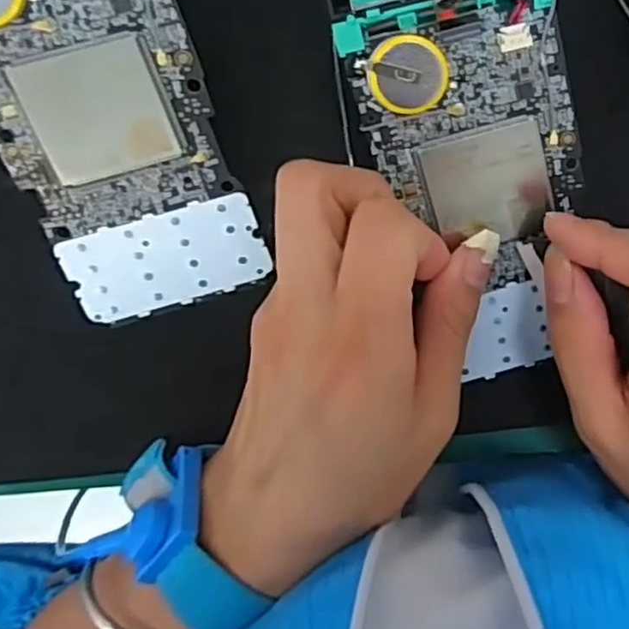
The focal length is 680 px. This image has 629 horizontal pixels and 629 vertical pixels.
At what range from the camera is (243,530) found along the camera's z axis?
0.230m

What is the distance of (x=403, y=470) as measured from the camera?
21.1 centimetres

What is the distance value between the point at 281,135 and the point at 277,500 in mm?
117

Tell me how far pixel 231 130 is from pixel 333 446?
10.6 centimetres

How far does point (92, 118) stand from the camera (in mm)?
228

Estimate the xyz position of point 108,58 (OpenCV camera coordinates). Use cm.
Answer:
(-6.2, -8.0, 21.8)

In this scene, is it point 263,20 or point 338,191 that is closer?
point 338,191

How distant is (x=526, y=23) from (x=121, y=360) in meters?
0.450

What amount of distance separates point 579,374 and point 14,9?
0.664 ft

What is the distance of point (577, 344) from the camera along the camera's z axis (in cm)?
20.7

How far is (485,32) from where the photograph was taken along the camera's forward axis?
194 mm

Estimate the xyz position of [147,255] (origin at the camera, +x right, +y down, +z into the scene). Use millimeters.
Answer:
(-55, -23, 255)

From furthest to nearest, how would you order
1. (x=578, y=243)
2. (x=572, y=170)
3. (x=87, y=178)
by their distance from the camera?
(x=87, y=178), (x=572, y=170), (x=578, y=243)

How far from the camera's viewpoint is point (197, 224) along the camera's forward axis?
0.246m

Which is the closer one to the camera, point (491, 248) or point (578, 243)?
point (578, 243)

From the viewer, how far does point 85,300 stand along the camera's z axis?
0.262 m

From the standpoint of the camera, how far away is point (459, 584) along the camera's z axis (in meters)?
0.204

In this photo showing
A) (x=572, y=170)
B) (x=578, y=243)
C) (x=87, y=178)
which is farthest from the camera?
(x=87, y=178)

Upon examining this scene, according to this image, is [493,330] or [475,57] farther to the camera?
[493,330]

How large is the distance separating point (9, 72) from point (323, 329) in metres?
0.125

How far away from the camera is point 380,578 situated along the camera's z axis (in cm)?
20.5

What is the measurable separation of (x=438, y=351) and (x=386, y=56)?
92 millimetres

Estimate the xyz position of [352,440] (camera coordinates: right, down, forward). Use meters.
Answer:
(0.012, 0.034, 0.204)
